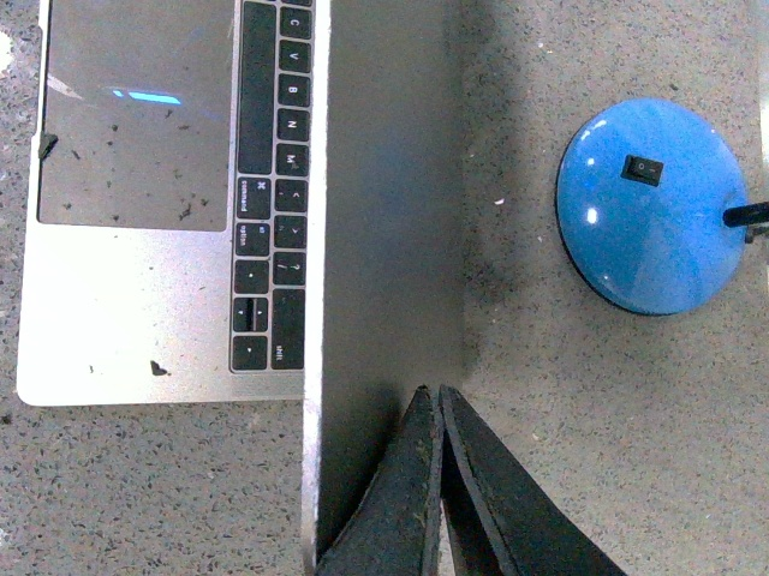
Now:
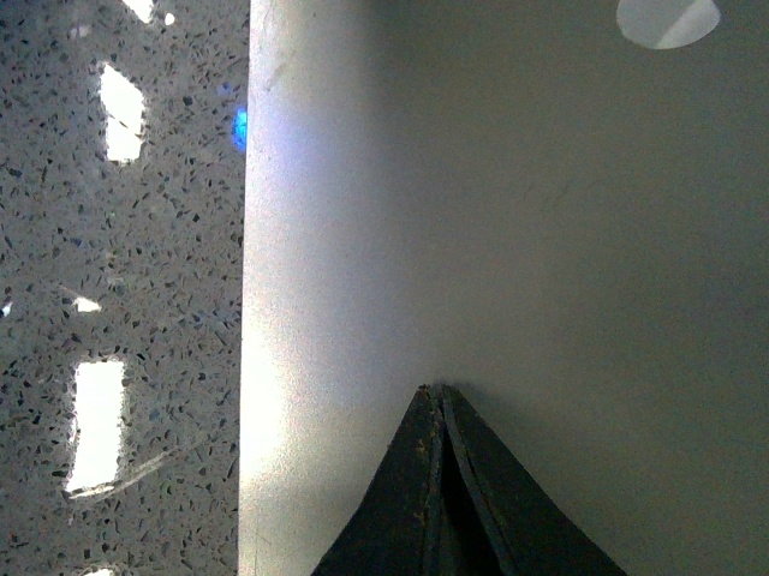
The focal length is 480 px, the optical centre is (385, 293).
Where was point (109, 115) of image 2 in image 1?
out of view
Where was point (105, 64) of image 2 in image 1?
out of view
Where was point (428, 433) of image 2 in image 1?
on the gripper
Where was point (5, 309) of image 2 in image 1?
out of view
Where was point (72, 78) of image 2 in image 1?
out of view
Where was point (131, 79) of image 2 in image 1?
out of view
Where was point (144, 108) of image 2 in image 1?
out of view
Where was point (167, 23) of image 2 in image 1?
out of view
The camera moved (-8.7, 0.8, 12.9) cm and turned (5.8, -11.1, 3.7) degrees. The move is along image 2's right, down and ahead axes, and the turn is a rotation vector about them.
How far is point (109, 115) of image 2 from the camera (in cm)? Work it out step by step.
Same point in image 1: out of view, so can't triangulate
Estimated depth ≈ 13.2 cm
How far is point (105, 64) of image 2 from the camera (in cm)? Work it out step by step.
Same point in image 1: out of view, so can't triangulate
Estimated depth ≈ 13.6 cm
